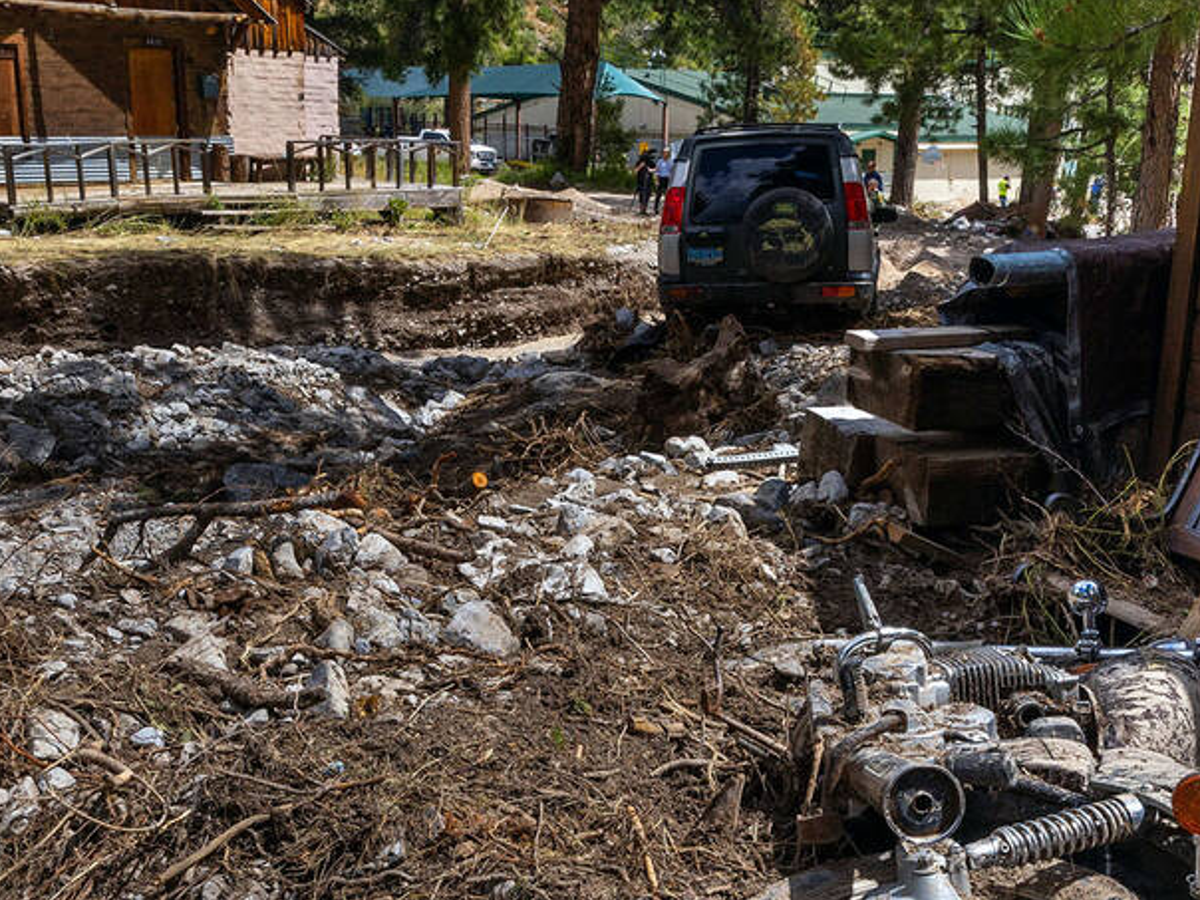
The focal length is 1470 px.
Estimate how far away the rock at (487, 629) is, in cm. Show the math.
Edge pixels: (448, 620), (520, 648)
True size ~ 28.8 cm
Size in pixels = sqrt((520 - 448)**2 + (648 - 620)**2) = 77 px
Depth = focal length * true size / size in pixels = 1470 * 28.8 / 77 = 549.8 cm
